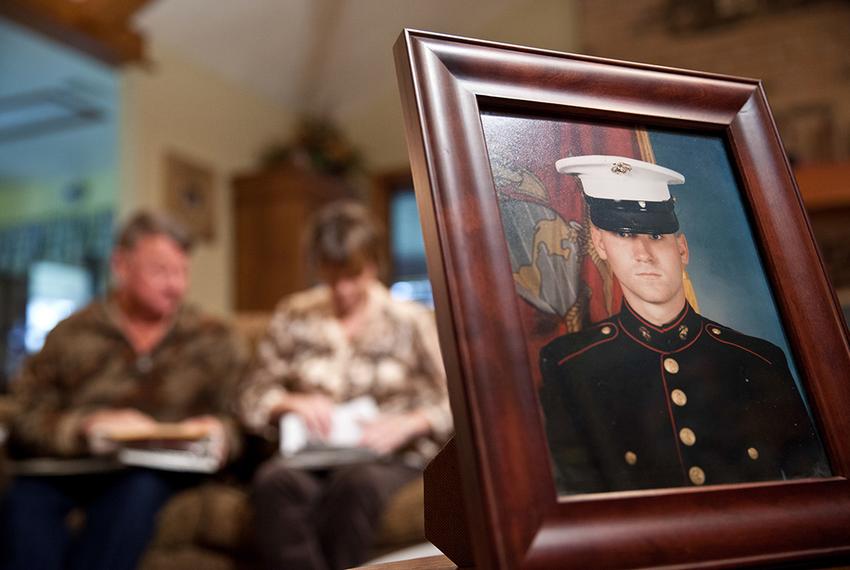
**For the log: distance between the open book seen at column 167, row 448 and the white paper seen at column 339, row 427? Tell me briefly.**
The distance is about 0.38 metres.

